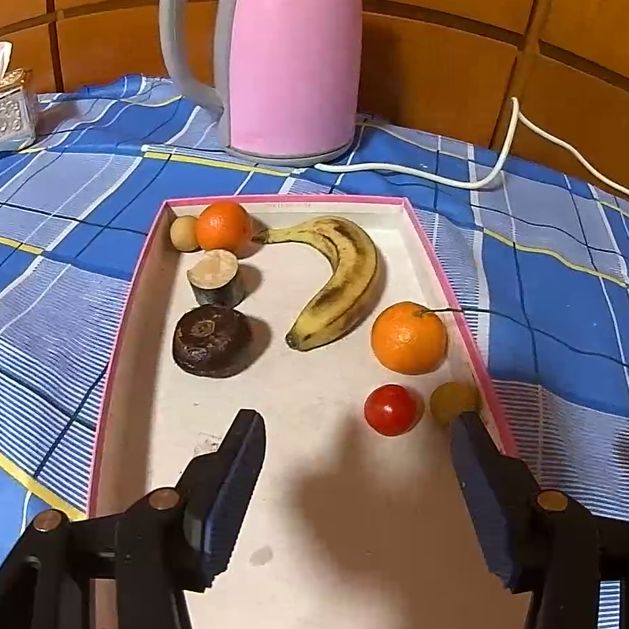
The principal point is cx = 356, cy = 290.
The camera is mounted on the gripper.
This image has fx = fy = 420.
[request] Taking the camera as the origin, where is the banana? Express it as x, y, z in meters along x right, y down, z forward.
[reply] -0.006, -0.005, 0.232
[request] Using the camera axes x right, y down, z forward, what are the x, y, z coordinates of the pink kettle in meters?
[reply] -0.054, -0.242, 0.272
